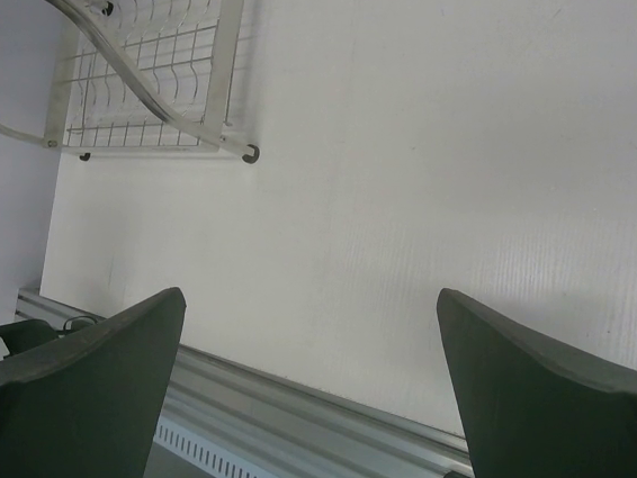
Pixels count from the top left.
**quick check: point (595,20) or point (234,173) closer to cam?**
point (595,20)

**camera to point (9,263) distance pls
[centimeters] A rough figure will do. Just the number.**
80

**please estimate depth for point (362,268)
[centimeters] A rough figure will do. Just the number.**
45

